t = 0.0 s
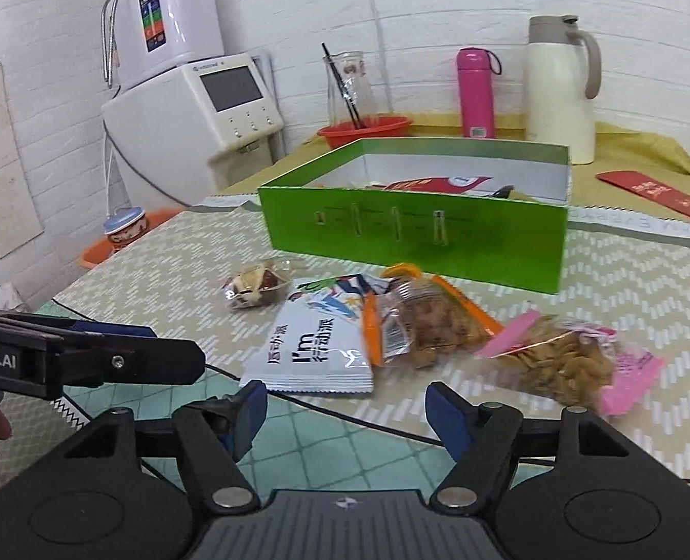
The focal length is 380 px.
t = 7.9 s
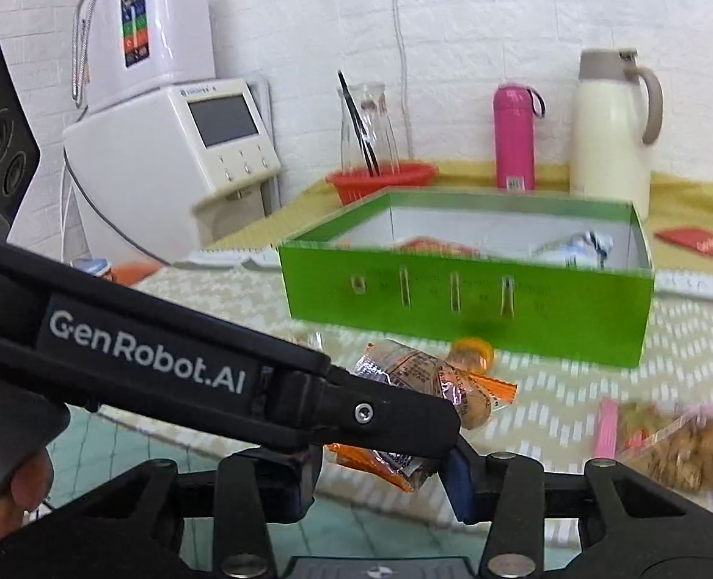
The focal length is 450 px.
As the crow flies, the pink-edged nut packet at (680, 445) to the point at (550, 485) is 14 centimetres.
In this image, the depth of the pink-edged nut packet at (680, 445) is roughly 16 centimetres.
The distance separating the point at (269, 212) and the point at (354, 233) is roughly 56 centimetres.
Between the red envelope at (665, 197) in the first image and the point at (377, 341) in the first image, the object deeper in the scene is the red envelope at (665, 197) in the first image.
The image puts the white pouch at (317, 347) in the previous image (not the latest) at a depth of 22 centimetres.
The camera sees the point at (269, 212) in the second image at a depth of 98 centimetres.
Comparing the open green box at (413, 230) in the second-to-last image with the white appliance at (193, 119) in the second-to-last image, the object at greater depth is the white appliance.
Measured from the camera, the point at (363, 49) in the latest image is 77 centimetres away.
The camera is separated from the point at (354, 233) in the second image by 47 centimetres.
